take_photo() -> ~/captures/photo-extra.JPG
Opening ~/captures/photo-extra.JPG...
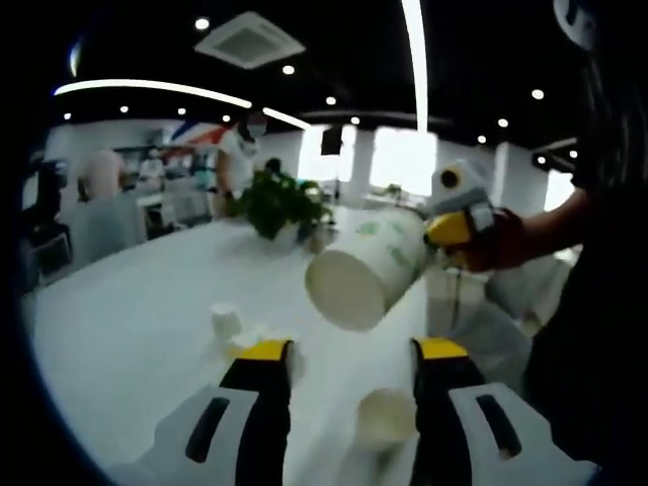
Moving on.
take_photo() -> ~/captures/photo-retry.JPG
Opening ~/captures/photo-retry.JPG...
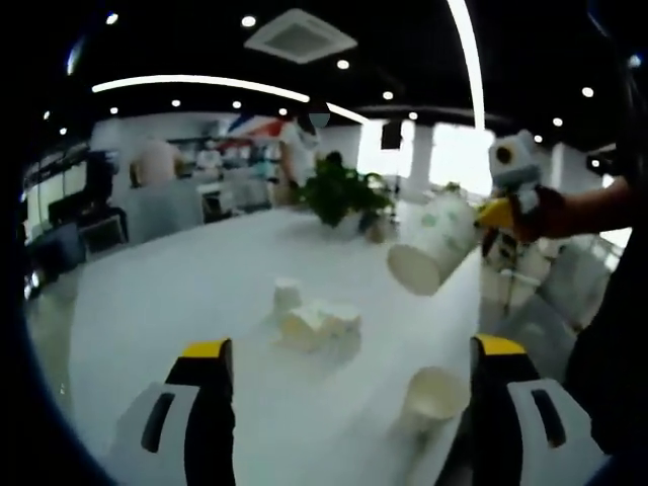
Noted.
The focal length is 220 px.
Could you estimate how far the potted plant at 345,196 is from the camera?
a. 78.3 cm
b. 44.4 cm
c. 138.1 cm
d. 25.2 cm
a.
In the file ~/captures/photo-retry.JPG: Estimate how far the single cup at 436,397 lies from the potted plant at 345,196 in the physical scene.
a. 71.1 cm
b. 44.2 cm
a.
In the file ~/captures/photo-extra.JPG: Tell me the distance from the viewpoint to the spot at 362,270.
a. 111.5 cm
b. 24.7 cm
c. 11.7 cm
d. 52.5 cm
c.
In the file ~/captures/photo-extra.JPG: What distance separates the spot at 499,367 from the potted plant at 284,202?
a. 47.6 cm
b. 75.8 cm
b.
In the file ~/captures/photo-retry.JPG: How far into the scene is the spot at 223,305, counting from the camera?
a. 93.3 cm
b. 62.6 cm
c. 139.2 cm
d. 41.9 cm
d.
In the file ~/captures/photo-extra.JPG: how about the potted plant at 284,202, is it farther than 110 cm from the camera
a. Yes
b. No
b.
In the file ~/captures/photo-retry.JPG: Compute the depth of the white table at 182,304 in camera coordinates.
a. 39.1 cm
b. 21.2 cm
a.
